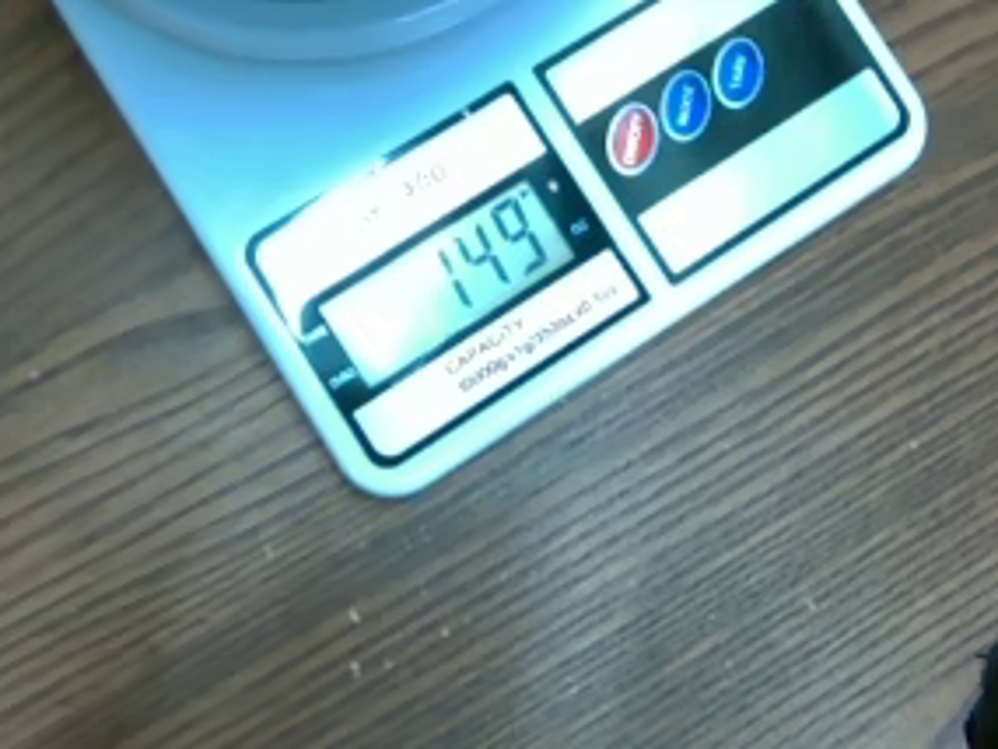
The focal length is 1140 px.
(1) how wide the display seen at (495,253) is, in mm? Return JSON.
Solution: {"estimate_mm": 21}
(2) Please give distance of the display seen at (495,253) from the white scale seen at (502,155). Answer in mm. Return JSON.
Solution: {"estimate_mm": 21}
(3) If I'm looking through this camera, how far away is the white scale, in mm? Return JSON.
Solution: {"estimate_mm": 244}
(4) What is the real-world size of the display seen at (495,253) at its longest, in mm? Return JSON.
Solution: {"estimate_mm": 51}
